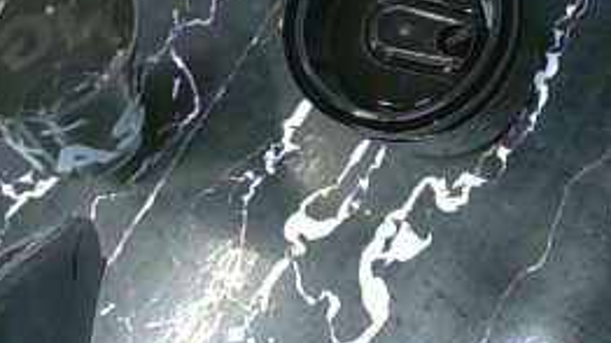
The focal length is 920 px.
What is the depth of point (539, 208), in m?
0.403
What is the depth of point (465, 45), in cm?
34.3
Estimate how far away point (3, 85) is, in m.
0.360
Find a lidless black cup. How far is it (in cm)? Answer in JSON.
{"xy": [402, 24], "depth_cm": 35.5}
